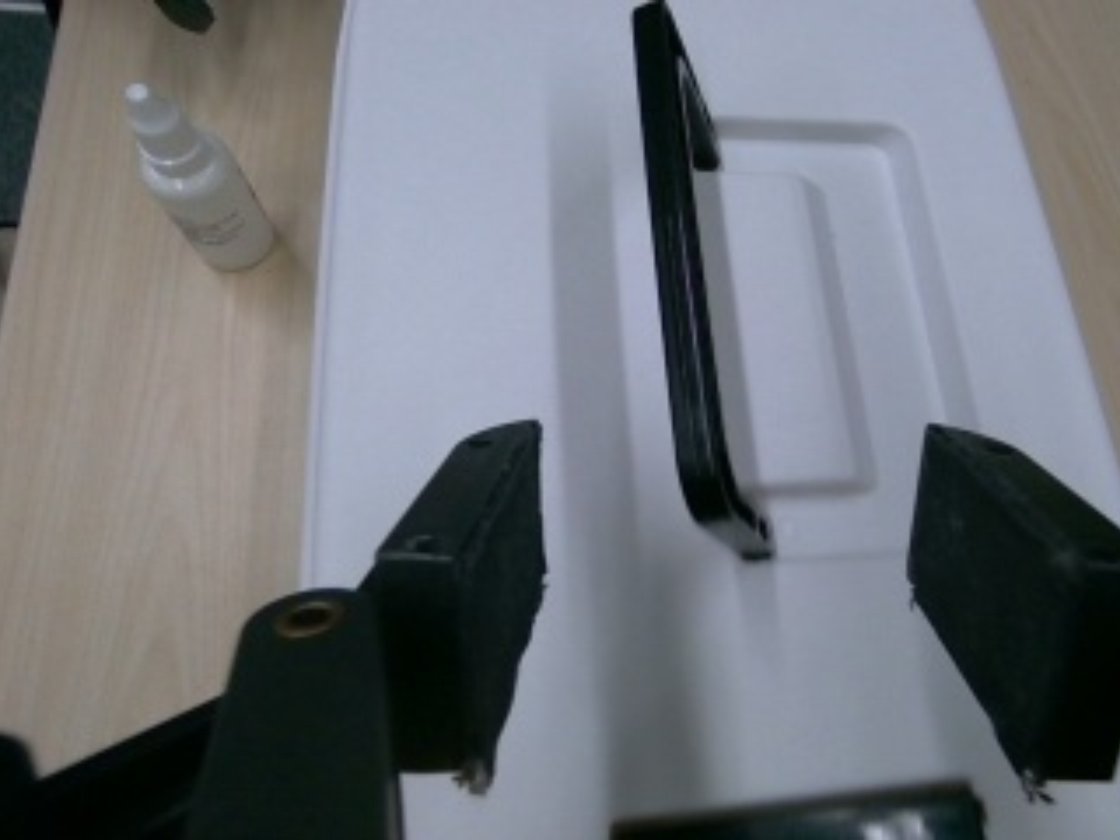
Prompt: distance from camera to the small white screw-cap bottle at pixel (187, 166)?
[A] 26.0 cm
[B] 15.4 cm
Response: A

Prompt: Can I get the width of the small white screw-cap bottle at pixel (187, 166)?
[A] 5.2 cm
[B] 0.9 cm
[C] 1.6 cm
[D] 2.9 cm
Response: D

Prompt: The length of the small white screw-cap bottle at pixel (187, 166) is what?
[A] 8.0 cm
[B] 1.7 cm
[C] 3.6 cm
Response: A

